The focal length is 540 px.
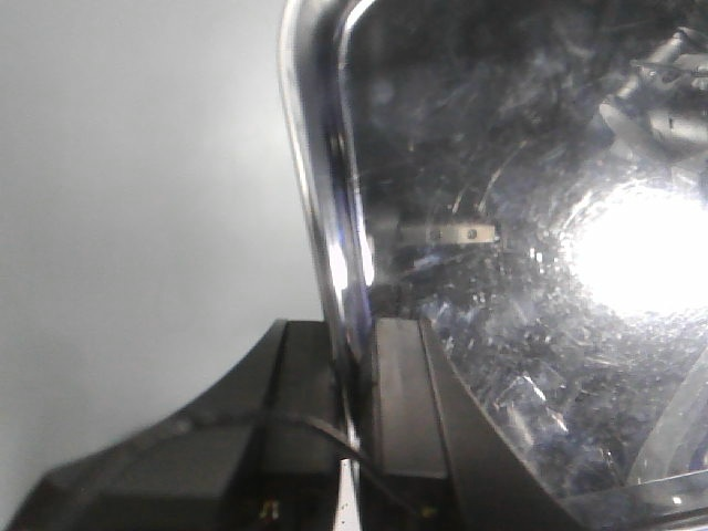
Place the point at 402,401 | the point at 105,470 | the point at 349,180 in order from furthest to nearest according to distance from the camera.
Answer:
the point at 349,180
the point at 402,401
the point at 105,470

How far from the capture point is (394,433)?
0.256ft

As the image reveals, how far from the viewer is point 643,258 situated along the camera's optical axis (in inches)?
6.29

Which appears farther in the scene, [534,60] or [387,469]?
[534,60]

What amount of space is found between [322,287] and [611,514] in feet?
0.43

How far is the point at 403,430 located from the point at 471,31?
0.364 feet

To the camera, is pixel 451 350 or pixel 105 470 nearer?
pixel 105 470

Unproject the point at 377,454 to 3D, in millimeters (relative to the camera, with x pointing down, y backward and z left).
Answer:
(29, -74, -5)

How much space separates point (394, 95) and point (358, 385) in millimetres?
82

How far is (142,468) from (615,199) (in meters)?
0.14

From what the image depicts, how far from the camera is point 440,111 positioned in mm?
152

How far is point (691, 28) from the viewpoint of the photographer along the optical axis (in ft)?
0.49

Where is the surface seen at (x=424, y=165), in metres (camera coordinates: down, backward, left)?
(-0.021, -0.153, -0.024)

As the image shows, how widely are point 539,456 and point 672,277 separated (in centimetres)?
6.8

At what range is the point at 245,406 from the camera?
0.264 feet

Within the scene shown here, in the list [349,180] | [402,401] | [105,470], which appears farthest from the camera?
[349,180]

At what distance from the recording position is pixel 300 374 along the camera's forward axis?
9.5 centimetres

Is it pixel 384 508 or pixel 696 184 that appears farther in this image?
pixel 696 184

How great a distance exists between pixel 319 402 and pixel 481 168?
0.306ft

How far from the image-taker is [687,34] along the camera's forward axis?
0.15 meters

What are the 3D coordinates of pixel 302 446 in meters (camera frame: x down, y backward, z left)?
(0.029, -0.079, 0.005)

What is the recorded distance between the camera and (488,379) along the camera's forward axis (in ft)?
0.55

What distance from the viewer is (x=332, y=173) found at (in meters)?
0.14
